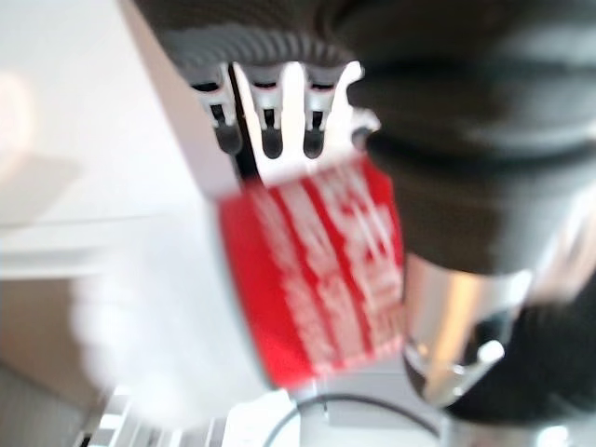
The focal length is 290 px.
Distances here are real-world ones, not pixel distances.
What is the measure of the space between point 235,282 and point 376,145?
8.0cm

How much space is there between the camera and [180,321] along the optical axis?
12.5 centimetres

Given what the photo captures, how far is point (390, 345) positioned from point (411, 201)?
0.256 feet

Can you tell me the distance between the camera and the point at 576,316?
0.339 ft

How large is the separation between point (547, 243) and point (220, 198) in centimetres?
11.0

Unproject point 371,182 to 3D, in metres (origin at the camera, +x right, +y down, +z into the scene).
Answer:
(0.026, -0.023, 0.115)

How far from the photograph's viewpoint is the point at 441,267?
2.78 inches

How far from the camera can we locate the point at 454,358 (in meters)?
0.088

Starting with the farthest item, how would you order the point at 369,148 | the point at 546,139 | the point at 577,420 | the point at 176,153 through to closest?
the point at 176,153 → the point at 577,420 → the point at 369,148 → the point at 546,139

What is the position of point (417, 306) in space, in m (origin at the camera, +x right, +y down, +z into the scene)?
(0.032, 0.019, 0.084)

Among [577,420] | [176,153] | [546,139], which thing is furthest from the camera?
[176,153]

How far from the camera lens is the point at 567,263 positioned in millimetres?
125

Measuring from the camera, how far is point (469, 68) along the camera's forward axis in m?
0.045

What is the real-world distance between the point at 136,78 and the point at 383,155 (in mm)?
257

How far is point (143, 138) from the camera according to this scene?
10.80 inches

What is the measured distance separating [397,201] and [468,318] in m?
0.037

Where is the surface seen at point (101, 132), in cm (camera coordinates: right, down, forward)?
(-18.7, -9.9, 27.0)

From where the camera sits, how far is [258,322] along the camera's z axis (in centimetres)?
12.1

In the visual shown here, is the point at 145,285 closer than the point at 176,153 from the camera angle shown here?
Yes

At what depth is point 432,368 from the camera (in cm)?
9.4

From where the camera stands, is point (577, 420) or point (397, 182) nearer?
point (397, 182)

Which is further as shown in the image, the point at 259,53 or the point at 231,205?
the point at 231,205

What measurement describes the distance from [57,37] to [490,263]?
0.316 m
